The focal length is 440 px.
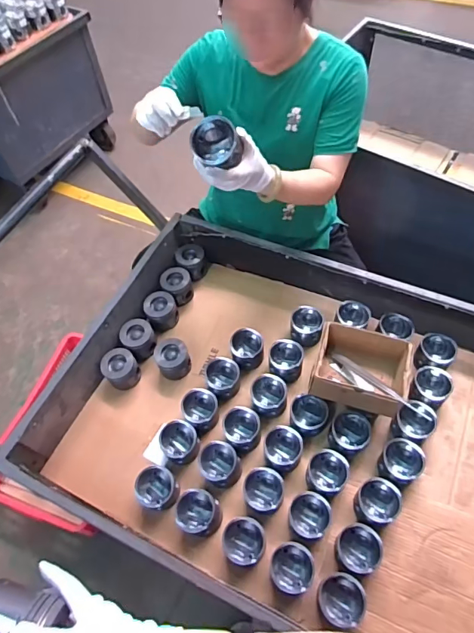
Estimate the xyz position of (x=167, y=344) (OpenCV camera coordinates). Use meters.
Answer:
(-0.175, 0.070, 1.104)

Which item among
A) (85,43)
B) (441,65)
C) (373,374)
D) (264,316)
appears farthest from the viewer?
(85,43)

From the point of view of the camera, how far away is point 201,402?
1026 millimetres

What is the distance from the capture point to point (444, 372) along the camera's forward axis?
1.003 m

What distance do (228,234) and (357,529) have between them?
77.5 centimetres

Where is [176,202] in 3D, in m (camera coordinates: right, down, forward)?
(-0.333, -0.627, 2.390)

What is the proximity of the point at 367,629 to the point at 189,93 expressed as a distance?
121.5 cm

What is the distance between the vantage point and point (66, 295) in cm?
201.1

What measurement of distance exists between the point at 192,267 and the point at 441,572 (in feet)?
3.063

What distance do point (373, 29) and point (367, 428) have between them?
5.417 feet

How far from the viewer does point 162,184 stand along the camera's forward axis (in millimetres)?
2392

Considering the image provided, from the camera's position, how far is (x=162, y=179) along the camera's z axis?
238.5cm

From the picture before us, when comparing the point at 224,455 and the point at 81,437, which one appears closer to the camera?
the point at 224,455

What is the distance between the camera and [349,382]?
98.8 cm

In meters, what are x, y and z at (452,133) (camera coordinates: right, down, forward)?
(0.955, -0.811, 1.930)

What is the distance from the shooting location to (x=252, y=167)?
84.6 cm

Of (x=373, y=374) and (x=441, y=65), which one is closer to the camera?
(x=373, y=374)

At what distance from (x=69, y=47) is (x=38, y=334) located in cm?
132.0

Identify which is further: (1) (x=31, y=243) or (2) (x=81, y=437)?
(1) (x=31, y=243)

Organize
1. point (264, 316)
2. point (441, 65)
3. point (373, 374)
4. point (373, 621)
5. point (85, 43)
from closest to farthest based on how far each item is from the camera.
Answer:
point (373, 621) → point (373, 374) → point (264, 316) → point (441, 65) → point (85, 43)

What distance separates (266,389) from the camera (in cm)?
104.0

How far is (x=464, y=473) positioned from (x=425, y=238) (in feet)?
2.538

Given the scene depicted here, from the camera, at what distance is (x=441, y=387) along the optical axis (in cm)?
100.9
